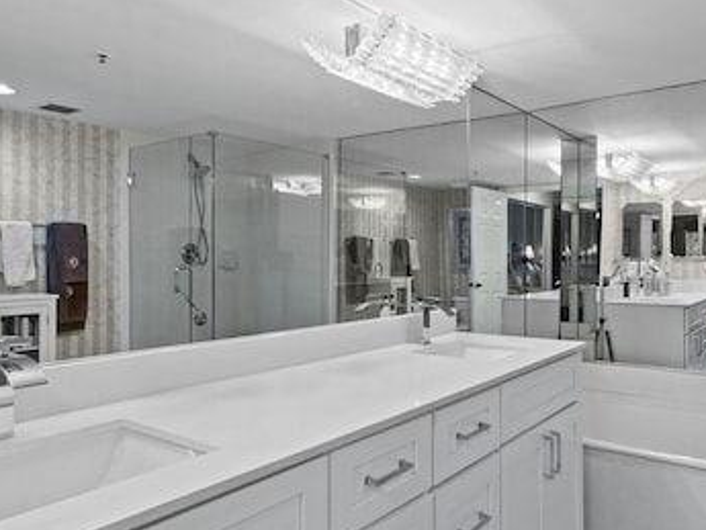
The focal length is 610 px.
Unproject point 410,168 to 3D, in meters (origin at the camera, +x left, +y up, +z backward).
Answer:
(-0.22, 0.39, -2.51)

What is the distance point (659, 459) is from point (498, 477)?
1.14 meters

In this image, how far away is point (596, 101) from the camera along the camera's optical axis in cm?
352

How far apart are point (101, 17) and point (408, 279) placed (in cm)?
150

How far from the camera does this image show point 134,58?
4.74 feet

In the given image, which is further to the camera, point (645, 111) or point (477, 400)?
point (645, 111)

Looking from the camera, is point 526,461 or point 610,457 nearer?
point 526,461

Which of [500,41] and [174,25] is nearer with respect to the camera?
[174,25]

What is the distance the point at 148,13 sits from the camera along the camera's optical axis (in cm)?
156

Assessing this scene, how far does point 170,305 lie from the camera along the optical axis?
1476mm

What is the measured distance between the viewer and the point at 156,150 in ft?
4.56

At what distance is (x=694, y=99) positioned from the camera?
3306 millimetres

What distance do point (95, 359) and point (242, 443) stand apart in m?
0.48

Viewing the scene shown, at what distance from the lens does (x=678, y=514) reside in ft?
8.23

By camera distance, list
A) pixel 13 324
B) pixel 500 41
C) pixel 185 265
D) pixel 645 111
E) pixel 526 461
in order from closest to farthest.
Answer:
pixel 13 324
pixel 185 265
pixel 526 461
pixel 500 41
pixel 645 111

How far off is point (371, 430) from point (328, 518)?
0.64 ft

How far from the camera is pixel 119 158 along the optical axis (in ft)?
4.23

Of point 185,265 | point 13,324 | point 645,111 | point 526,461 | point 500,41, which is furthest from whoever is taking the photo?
point 645,111

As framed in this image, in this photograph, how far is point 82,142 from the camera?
1.22m

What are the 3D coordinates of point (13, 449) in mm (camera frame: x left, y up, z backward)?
(622, -337, -1060)

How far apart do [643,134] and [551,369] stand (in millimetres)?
1922

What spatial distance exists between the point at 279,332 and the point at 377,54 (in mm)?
1066

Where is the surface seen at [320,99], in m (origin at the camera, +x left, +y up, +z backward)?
(0.12, 0.56, -2.08)
